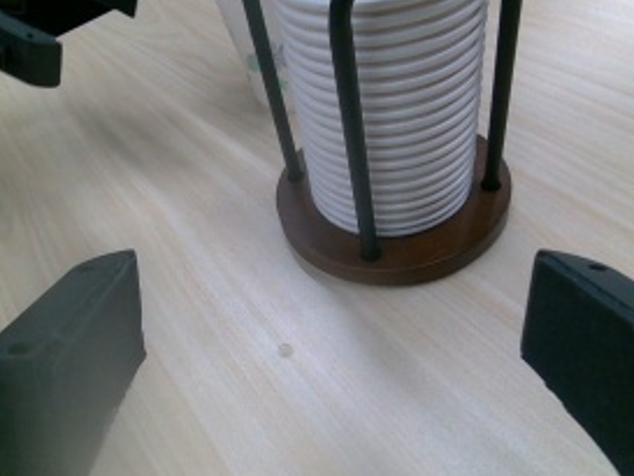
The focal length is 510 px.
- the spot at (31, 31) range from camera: 20.1 centimeters
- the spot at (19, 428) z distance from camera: 6.2 centimeters
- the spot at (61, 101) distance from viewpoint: 37.4 centimeters
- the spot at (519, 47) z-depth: 31.4 centimeters
